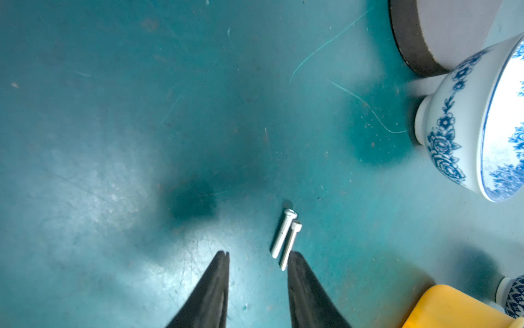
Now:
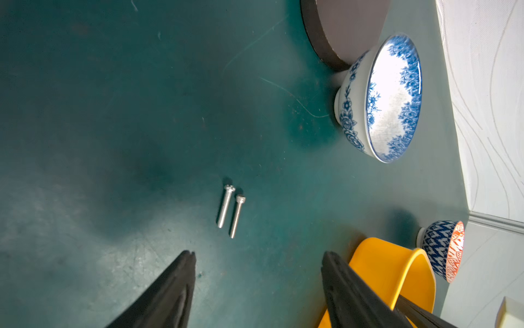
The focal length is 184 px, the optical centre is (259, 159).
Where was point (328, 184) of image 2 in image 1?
[397, 214]
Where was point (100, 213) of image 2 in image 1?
[151, 230]
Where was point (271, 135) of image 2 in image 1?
[339, 152]
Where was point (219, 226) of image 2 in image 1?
[274, 256]
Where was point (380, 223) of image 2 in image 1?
[453, 267]
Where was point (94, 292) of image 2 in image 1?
[138, 314]
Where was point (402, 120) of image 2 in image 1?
[515, 145]
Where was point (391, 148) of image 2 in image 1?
[498, 181]
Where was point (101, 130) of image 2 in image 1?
[160, 138]
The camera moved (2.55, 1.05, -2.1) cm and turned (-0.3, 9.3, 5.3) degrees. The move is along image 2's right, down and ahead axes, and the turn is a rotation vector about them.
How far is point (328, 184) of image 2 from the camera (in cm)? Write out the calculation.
Same point in image 1: (397, 214)
Lens distortion: small
With the camera's turn undone = (397, 214) rotated by (0.3, -9.3, -5.3) degrees = (359, 197)
Disparity in x = 359 - 328 = 31 px
Pixels from centre = 359 - 259 = 100 px
Depth = (focal length × move right - pixels from centre × move ahead) / disparity = (184 × 2.55 - 100 × (-2.1)) / 31 = (469.2 - (-210)) / 31 = 679.2 / 31 = 21.9 cm
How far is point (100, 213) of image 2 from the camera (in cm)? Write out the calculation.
Same point in image 1: (151, 230)
Lens distortion: small
With the camera's turn undone = (151, 230) rotated by (0.3, -9.3, -5.3) degrees = (115, 249)
Disparity in y = 249 - 213 = 36 px
Pixels from centre = 249 - 159 = 90 px
Depth = (focal length × move down - pixels from centre × move ahead) / disparity = (184 × 1.05 - 90 × (-2.1)) / 36 = (193.2 - (-189)) / 36 = 382.2 / 36 = 10.6 cm
